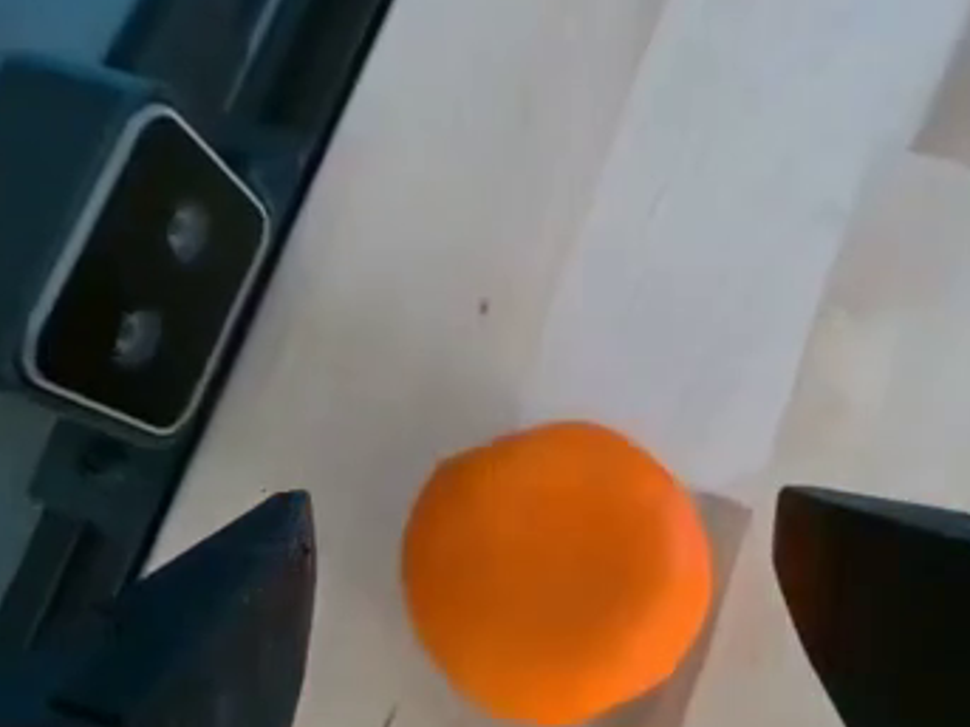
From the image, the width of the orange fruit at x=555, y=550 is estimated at 4.2cm.
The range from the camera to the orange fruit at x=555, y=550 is 12.3cm.
